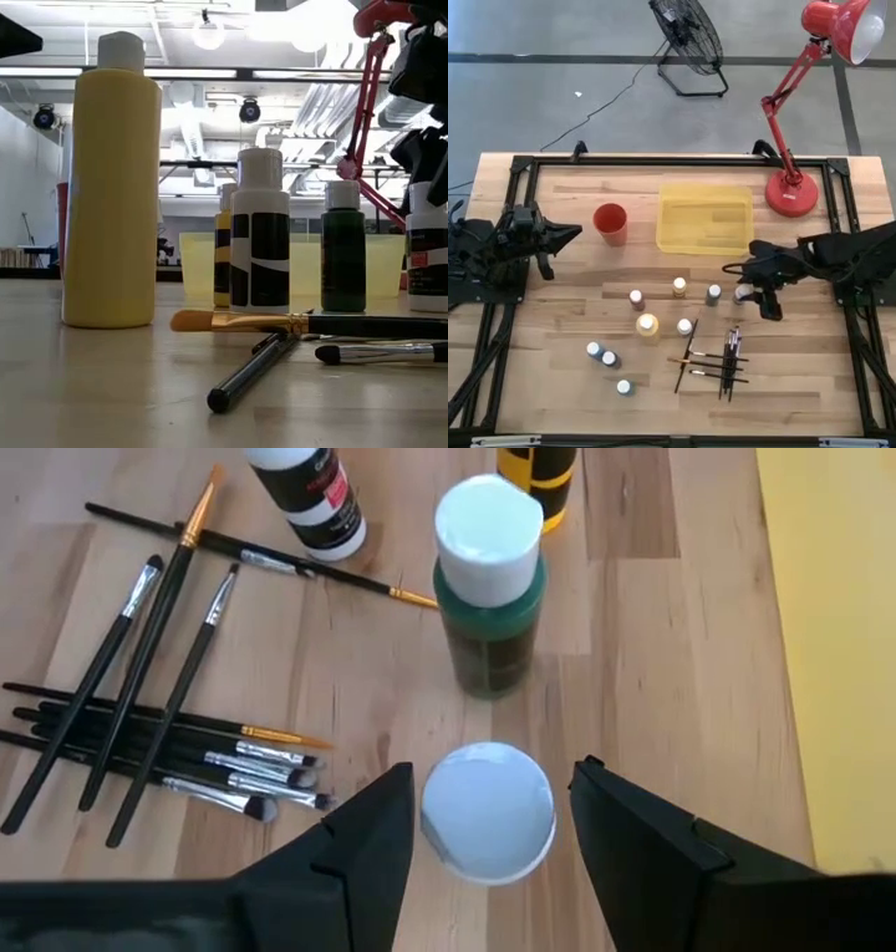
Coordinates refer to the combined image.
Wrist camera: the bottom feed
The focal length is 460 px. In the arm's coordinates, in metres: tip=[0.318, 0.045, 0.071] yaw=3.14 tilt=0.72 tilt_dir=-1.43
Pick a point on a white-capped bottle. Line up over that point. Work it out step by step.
White-capped bottle: at (486, 811)
Spot straight below the gripper: (501, 778)
Gap right in the image ≈ -0.003 m
Gap up in the image ≈ -0.008 m
Image right, in the arm's axes = (cos(yaw), sin(yaw)) = (cos(3.14), sin(3.14)) = (-1.000, 0.002)
Image up, in the arm's axes = (-sin(yaw), cos(yaw)) = (-0.002, -1.000)
Move = gap right × image right + gap up × image up = -0.003 × (-1.000, 0.002) + (-0.008) × (-0.002, -1.000) = (0.003, 0.008) m
Goal = tip + move = (0.318, 0.045) + (0.003, 0.008) = (0.321, 0.053) m
Length of the move = √(0.003² + 0.008²) = 0.009 m
Lined up before moving (within 0.02 m)? 0.009 < 0.02, so yes
